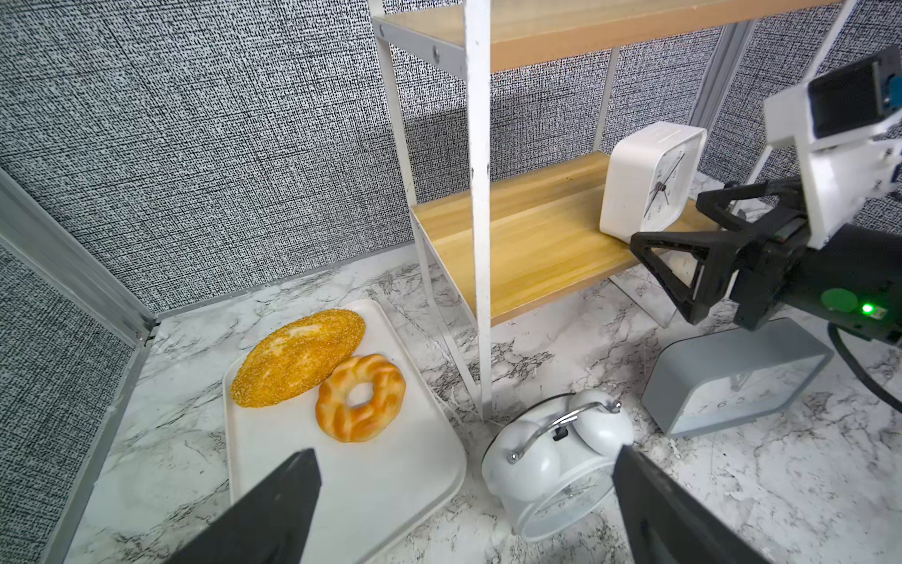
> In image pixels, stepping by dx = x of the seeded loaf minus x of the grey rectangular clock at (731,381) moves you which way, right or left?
left
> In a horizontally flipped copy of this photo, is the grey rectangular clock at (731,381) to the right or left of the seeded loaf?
left
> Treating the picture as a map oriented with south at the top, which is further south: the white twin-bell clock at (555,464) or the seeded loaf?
the seeded loaf
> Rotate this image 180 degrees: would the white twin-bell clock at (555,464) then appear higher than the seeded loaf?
yes
